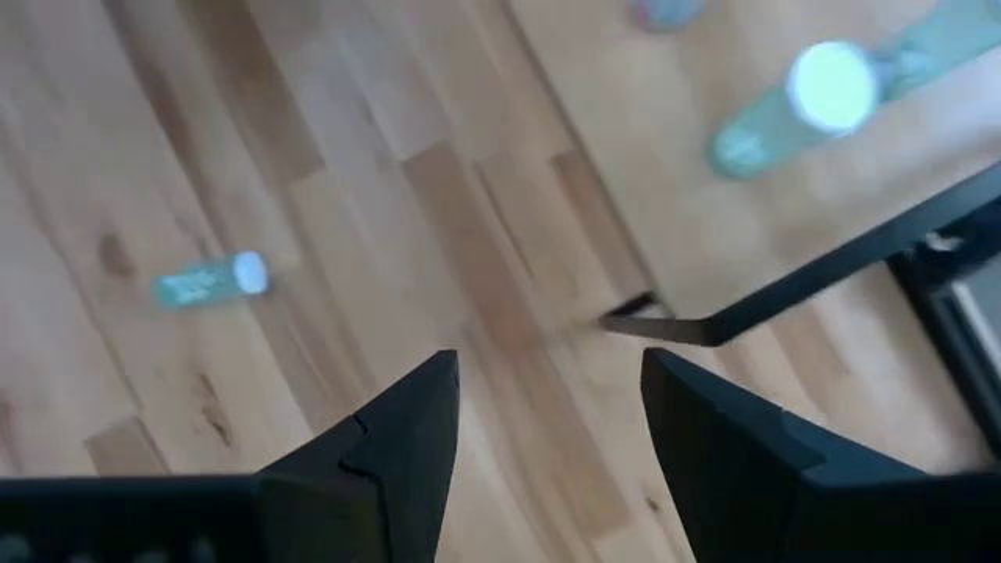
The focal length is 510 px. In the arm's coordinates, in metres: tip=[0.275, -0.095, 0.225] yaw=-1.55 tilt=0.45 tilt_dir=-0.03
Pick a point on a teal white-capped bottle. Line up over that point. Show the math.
Teal white-capped bottle: at (227, 279)
Where the gripper would land: (518, 342)
Error right in the picture ≈ -0.186 m
Error up in the picture ≈ 0.040 m
Picture right, in the arm's axes = (cos(yaw), sin(yaw)) = (cos(-1.55), sin(-1.55)) = (0.021, -1.000)
Picture up, in the arm's axes = (-sin(yaw), cos(yaw)) = (1.000, 0.021)
Move = error right * picture right + error up * picture up = -0.186 * (0.021, -1.000) + 0.040 * (1.000, 0.021) = (0.036, 0.187) m
Goal = tip + move = (0.275, -0.095) + (0.036, 0.187) = (0.311, 0.092) m
Length of the move = sqrt(0.036^2 + 0.187^2) = 0.190 m
Lined up already (within 0.02 m)? 0.190 >= 0.02, so no
